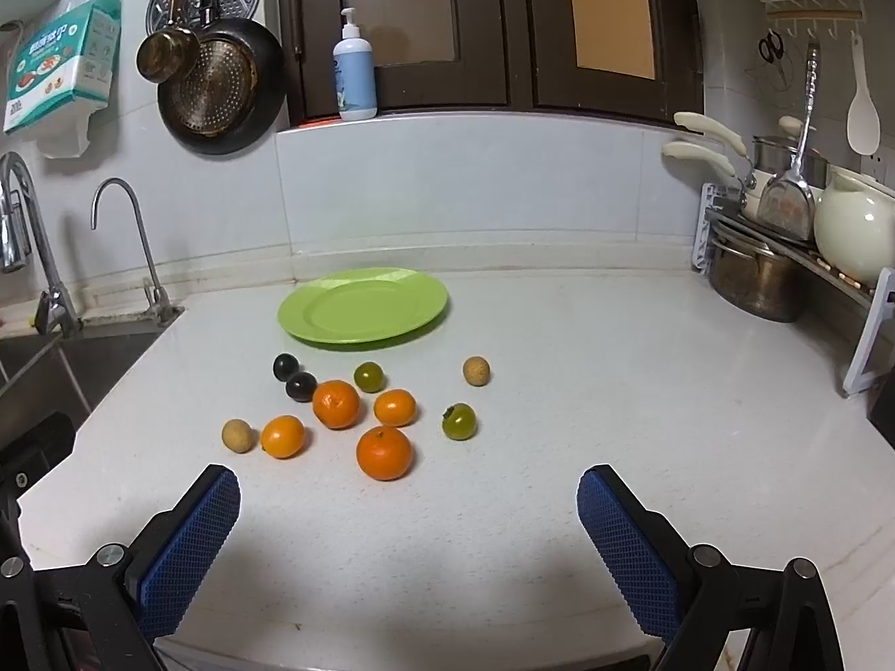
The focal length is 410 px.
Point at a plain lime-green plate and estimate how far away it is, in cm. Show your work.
Pixel: (363, 306)
Edge pixels: (277, 319), (449, 298)
Size in the image = sqrt((449 - 277)^2 + (319 - 298)^2) = 173 px
True size: about 21.6 cm
Distance = focal length * true size / size in the image = 410 * 21.6 / 173 = 51.2 cm
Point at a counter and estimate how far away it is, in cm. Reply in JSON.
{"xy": [603, 394], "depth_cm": 35.4}
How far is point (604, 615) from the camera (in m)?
0.179
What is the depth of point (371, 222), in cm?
61.8
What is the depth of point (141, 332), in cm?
57.9
